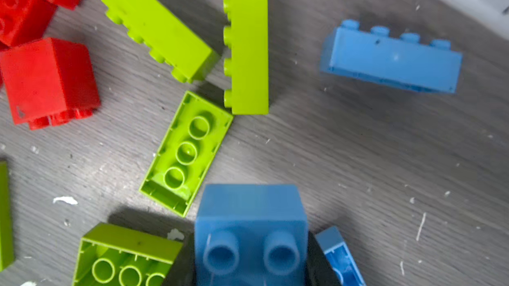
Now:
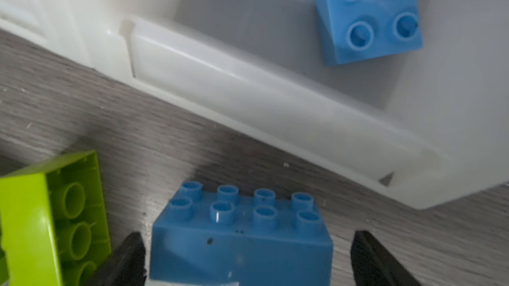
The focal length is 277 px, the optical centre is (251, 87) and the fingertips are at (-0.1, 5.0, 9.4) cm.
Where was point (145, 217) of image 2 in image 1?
[295, 56]
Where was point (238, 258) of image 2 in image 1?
[395, 56]
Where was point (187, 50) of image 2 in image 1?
out of view
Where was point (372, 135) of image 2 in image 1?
out of view
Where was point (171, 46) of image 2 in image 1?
out of view
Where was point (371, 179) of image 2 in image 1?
[495, 11]
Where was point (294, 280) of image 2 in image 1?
[433, 75]
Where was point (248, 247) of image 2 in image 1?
[403, 49]
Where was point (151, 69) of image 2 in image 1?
out of view
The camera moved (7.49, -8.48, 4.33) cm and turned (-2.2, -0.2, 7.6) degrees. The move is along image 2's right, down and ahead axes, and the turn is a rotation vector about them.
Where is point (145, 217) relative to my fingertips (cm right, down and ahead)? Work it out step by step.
In image 1: (295, 56)
Lens distortion: small
Corrected for the turn = (295, 56) rotated by (2.2, 0.2, -7.6) degrees = (291, 40)
Disparity in y = 40 - 217 = -177 px
Pixels from centre = 40 - 87 = -47 px
Depth = (focal length * move down - pixels from centre * move ahead) / disparity = (277 * (-8.48) - (-47) * 4.33) / (-177) = (-2348.96 - (-203.51)) / (-177) = -2145.45 / (-177) = 12.1 cm
Right of the camera: about -4.6 cm
Down from the camera: about 5.3 cm
Offset = (right, down, depth) - fingertips = (-4.6, 5.3, 12.1) - (-0.1, 5.0, 9.4) = (-4.5, 0.3, 2.7) cm
Between the fingers? no
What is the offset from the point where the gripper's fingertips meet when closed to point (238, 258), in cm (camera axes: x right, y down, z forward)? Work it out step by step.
In image 1: (395, 56)
Lens distortion: small
Corrected for the turn = (395, 56) rotated by (2.2, 0.2, -7.6) degrees = (391, 26)
Disparity in y = 26 - 258 = -232 px
Pixels from centre = 26 - 87 = -61 px
Depth = (focal length * move down - pixels from centre * move ahead) / disparity = (277 * (-8.48) - (-61) * 4.33) / (-232) = (-2348.96 - (-264.13)) / (-232) = -2084.83 / (-232) = 9.0 cm
Right of the camera: about -0.4 cm
Down from the camera: about 5.2 cm
Offset = (right, down, depth) - fingertips = (-0.4, 5.2, 9.0) - (-0.1, 5.0, 9.4) = (-0.3, 0.2, -0.4) cm
Between the fingers? yes
